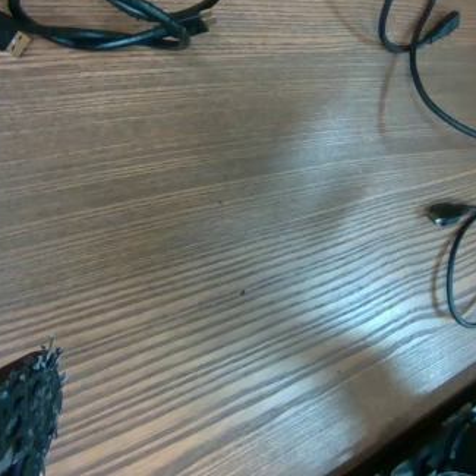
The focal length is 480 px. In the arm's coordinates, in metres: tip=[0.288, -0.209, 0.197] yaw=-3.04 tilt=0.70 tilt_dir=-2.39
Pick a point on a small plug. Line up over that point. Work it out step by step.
Small plug: pixel (445, 213)
Where the gripper would land: (85, 253)
Offset right in the image ≈ 0.322 m
Offset up in the image ≈ 0.017 m
Image right, in the arm's axes = (cos(yaw), sin(yaw)) = (cos(-3.04), sin(-3.04)) = (-0.995, -0.101)
Image up, in the arm's axes = (-sin(yaw), cos(yaw)) = (0.101, -0.995)
Move = offset right × image right + offset up × image up = 0.322 × (-0.995, -0.101) + 0.017 × (0.101, -0.995) = (-0.319, -0.049) m
Goal = tip + move = (0.288, -0.209) + (-0.319, -0.049) = (-0.031, -0.258) m
Length of the move = √((-0.319)² + (-0.049)²) = 0.323 m
Already lined up (within 0.02 m)? 0.323 ≥ 0.02, so no
